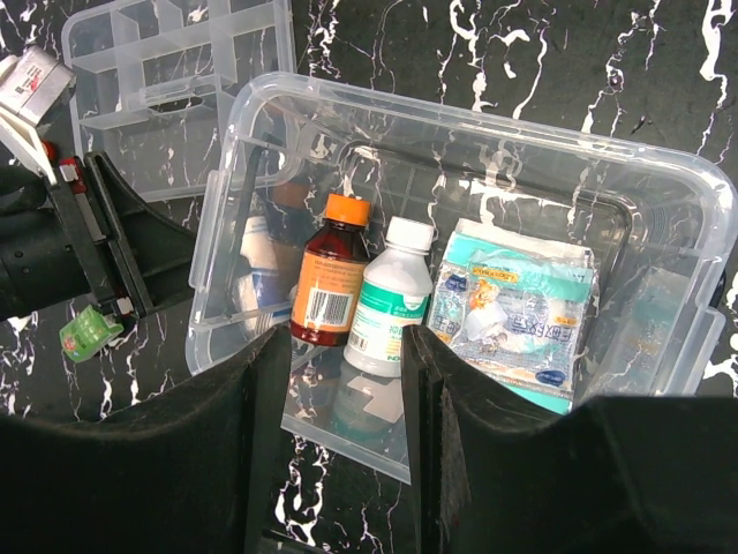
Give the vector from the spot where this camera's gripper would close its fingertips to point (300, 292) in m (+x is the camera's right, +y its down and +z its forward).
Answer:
(-0.038, -0.009, 0.150)

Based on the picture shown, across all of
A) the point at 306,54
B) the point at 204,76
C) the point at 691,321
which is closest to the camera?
the point at 691,321

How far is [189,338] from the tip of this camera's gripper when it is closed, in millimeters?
125

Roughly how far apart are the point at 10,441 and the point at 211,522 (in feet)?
0.148

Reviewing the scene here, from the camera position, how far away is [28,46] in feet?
1.359

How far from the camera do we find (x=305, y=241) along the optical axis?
32.6cm

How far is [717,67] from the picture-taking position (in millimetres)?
252

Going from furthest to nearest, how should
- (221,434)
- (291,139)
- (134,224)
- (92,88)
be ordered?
(92,88) → (134,224) → (291,139) → (221,434)

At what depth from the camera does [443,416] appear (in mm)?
81

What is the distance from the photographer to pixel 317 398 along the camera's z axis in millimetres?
244

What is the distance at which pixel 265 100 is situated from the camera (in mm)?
217

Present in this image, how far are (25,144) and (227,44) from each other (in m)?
0.169

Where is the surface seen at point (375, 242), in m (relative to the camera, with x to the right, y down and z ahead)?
(0.004, -0.027, 0.327)

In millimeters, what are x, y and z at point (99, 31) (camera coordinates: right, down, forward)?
(-232, -214, 384)

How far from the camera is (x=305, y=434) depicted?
220 mm

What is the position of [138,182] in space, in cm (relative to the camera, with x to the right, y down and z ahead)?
(-19.9, -8.5, 38.9)

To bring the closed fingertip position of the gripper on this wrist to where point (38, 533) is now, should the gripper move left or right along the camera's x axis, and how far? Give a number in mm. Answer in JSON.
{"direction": "left", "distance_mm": 20}

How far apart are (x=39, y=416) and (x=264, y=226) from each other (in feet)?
1.242

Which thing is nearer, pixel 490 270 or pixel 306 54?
pixel 490 270

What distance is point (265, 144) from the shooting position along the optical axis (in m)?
0.235

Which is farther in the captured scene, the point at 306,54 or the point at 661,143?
the point at 306,54

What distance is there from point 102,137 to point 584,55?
38.7 cm

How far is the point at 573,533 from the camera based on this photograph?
0.136ft

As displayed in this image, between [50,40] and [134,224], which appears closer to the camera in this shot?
[134,224]

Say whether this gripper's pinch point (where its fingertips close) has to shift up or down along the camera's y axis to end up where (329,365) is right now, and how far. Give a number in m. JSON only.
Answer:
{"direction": "down", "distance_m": 0.036}

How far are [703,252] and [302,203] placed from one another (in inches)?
8.89

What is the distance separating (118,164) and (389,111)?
30.7 centimetres
